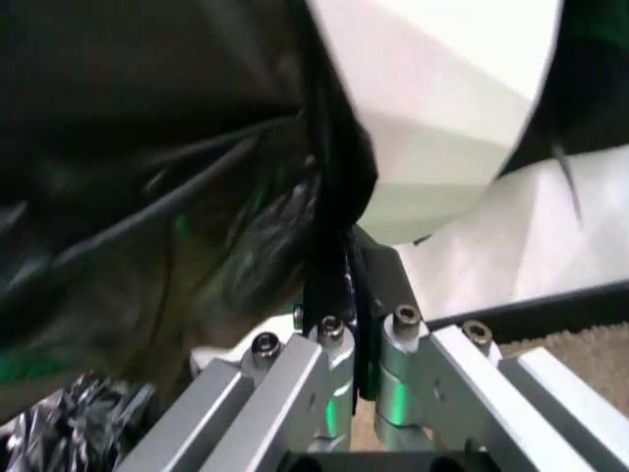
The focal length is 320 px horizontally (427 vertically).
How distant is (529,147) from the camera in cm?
36.2

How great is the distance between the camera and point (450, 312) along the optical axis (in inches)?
20.12
